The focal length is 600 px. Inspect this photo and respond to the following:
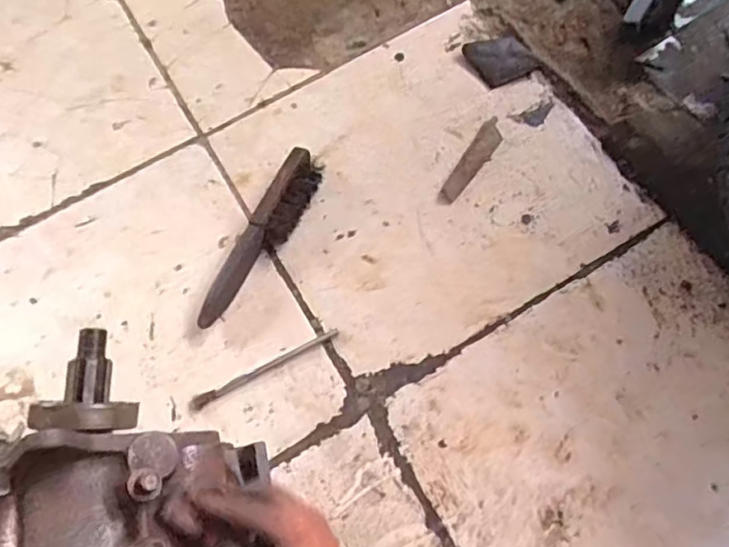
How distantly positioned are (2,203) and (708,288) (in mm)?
822

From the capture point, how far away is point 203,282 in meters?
0.68

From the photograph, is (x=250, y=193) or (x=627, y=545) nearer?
(x=627, y=545)

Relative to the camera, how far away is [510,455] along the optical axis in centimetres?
57.0

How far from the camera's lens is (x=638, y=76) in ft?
2.39

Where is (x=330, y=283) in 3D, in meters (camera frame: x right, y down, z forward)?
(-0.037, 0.011, 0.666)

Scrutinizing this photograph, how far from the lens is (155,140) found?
0.77 m

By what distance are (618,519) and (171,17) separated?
82.9 cm

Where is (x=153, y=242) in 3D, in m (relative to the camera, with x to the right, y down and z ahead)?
(-0.246, -0.036, 0.712)

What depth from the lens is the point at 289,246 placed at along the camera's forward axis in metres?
0.69

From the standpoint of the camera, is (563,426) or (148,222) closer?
(563,426)

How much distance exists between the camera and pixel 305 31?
2.701 ft

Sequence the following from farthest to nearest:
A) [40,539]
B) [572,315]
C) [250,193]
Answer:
[250,193], [572,315], [40,539]

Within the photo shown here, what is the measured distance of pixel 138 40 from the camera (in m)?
0.84

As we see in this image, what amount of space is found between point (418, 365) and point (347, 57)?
0.43 m

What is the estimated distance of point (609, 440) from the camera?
57.0 centimetres

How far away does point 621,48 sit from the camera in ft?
2.46

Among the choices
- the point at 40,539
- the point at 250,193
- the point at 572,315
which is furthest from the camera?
the point at 250,193

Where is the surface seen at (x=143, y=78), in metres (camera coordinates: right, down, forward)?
(-0.290, -0.256, 0.810)

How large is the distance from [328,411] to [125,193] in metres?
0.37

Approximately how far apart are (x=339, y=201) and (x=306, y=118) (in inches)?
5.01

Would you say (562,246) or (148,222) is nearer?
(562,246)

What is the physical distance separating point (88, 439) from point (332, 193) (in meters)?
0.40
